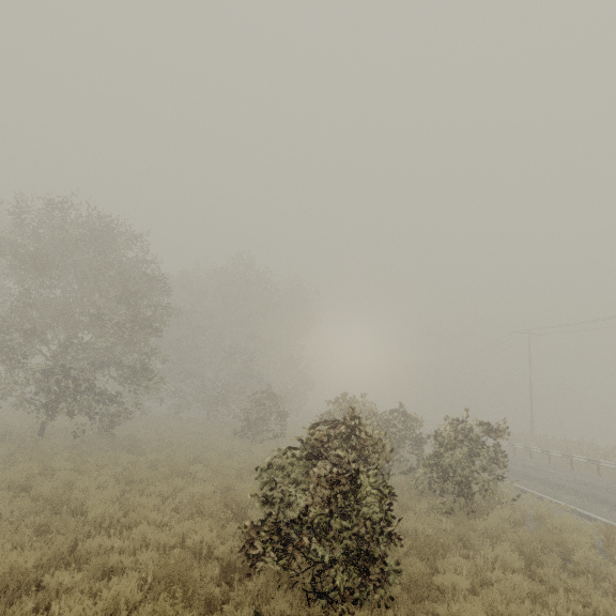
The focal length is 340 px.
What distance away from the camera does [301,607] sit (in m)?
4.87

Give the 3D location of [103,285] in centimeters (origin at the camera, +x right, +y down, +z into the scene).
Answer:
(-1023, -114, 1718)

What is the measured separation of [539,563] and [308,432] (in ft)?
17.7

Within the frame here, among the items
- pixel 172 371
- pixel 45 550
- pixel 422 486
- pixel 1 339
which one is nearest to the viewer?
pixel 45 550

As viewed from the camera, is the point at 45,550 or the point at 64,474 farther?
the point at 64,474

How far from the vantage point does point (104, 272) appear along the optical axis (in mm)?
17281

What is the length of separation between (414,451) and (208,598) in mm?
12241

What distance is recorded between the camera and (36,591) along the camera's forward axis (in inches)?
207

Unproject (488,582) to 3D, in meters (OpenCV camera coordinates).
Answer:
(3.35, 5.10, 6.48)

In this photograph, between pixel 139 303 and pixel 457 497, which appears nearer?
pixel 457 497

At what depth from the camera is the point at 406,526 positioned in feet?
26.9

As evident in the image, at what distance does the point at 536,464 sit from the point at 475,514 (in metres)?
15.0

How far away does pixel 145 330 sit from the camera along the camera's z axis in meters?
17.8

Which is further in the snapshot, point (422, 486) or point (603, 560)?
point (422, 486)

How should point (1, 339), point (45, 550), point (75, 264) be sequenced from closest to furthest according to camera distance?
point (45, 550)
point (1, 339)
point (75, 264)

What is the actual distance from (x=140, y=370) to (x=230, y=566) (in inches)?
521

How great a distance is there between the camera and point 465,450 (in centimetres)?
1040

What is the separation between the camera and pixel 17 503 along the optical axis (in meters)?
7.79

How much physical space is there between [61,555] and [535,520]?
12.0 metres

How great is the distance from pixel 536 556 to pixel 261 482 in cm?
582
